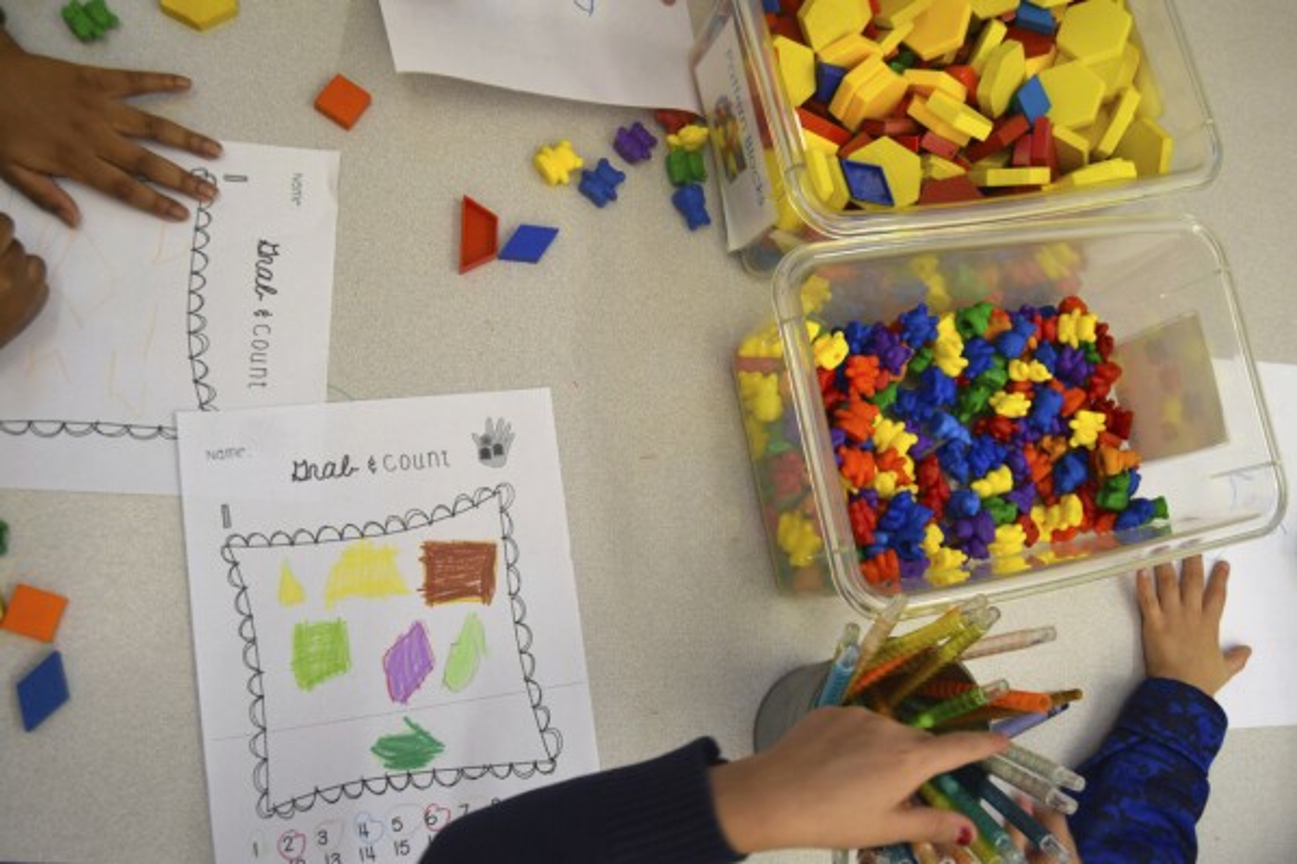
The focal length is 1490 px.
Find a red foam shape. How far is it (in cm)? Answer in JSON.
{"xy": [477, 234], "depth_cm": 85.9}
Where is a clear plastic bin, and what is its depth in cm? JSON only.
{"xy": [1155, 382], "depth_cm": 94.6}
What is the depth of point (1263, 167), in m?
1.045
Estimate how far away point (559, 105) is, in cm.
90.0
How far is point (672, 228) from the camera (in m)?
0.905
